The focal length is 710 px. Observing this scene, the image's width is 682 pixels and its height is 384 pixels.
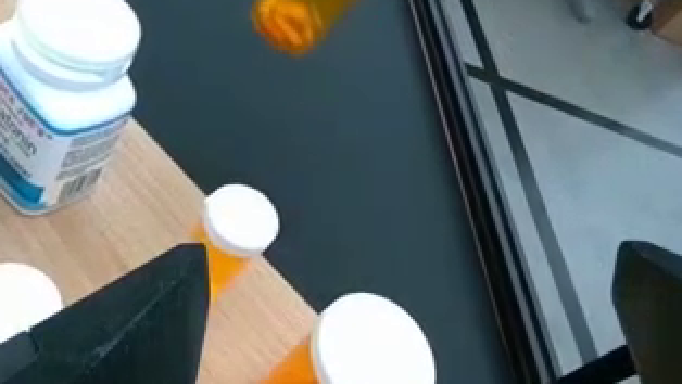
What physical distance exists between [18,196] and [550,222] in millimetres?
1990

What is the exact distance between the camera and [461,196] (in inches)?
19.49

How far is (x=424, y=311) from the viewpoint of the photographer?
0.414m

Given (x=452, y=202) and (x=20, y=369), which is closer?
(x=20, y=369)

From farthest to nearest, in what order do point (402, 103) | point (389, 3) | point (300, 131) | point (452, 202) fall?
1. point (389, 3)
2. point (402, 103)
3. point (452, 202)
4. point (300, 131)

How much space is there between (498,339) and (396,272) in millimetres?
75

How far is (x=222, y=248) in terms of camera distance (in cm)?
24.4

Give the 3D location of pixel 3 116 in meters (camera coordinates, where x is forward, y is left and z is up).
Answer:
(0.246, 0.119, 0.027)

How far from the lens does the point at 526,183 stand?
7.103 ft

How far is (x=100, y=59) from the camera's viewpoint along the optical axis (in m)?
0.226

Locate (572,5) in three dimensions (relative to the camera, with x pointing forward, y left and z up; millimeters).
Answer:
(3188, -1068, 864)

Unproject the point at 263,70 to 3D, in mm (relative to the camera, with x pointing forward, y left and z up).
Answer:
(464, 51, 81)

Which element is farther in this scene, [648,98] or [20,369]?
[648,98]

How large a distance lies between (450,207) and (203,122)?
0.179m

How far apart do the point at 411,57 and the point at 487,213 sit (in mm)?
160

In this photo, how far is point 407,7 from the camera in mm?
610

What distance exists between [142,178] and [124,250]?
0.038 metres

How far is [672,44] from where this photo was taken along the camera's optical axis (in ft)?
11.680

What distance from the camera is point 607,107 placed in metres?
2.748

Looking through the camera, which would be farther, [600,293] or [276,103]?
[600,293]

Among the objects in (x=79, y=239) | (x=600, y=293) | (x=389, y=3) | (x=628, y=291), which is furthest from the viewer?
(x=600, y=293)

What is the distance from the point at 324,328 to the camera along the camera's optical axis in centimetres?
23.3

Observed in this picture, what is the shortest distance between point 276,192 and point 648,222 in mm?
2277
